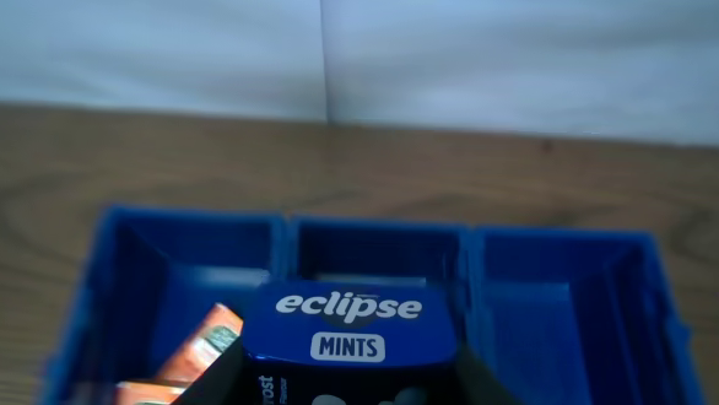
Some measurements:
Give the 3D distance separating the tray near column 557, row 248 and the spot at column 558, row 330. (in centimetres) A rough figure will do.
7 cm.
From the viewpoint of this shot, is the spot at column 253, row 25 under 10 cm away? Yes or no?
No.
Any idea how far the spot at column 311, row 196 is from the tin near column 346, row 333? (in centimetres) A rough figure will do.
26 cm.
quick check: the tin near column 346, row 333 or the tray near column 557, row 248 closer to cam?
The tin.
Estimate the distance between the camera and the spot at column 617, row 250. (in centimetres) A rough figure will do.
23 cm.
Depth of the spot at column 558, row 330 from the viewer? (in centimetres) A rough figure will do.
27 cm.
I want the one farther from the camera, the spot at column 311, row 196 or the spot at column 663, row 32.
The spot at column 311, row 196.
